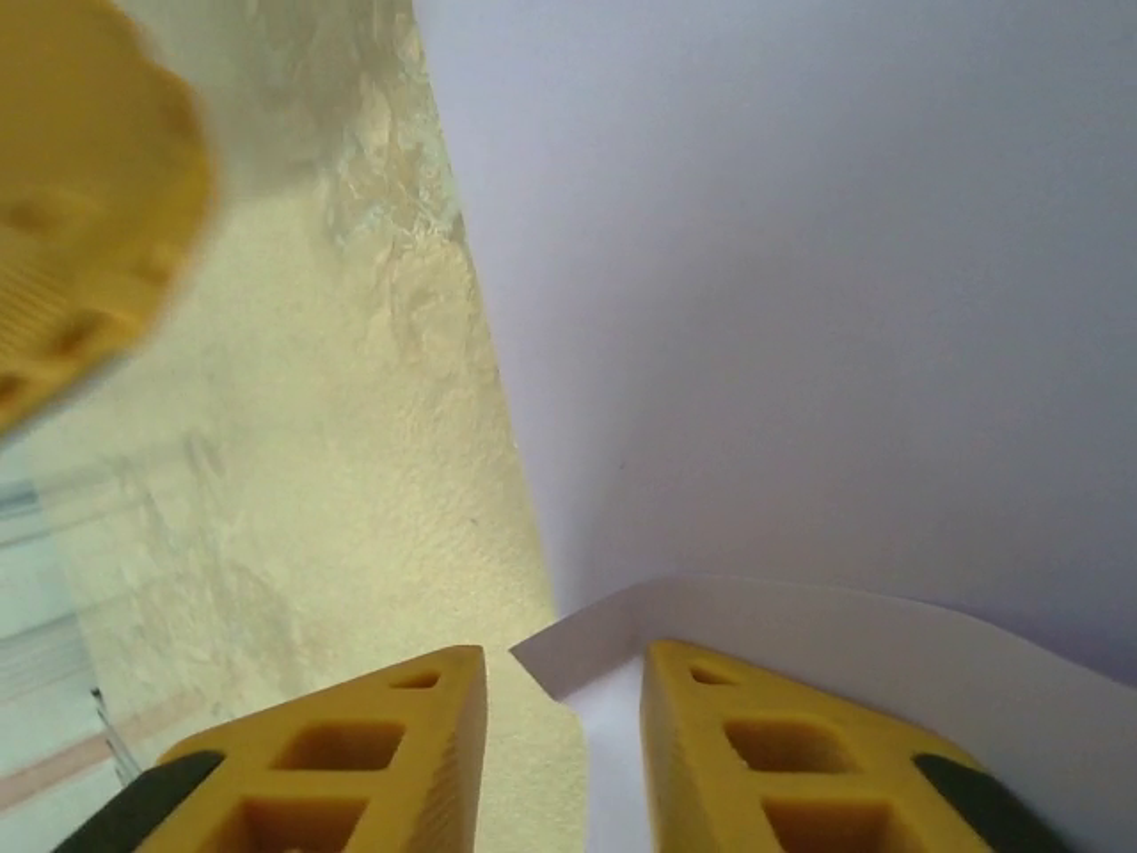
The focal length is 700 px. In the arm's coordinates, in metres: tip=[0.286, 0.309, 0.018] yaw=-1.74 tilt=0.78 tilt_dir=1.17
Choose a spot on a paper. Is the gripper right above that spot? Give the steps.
Paper: at (1049, 724)
Spot straight below the gripper: (598, 655)
Offset right in the image ≈ 0.050 m
Offset up in the image ≈ 0.018 m, after correcting for the viewing angle (in raw pixels, the point is below the landing spot)
Image right, in the arm's axes = (cos(yaw), sin(yaw)) = (cos(-1.74), sin(-1.74)) = (-0.168, -0.986)
Image up, in the arm's axes = (-sin(yaw), cos(yaw)) = (0.986, -0.168)
Move = offset right · image right + offset up · image up = 0.050 · (-0.168, -0.986) + 0.018 · (0.986, -0.168) = (0.009, -0.052) m
New position = tip + move = (0.286, 0.309) + (0.009, -0.052) = (0.295, 0.257) m
Length of the move = √(0.009² + (-0.052)²) = 0.053 m
Lined up (within 0.02 m)? 0.053 ≥ 0.02, so no
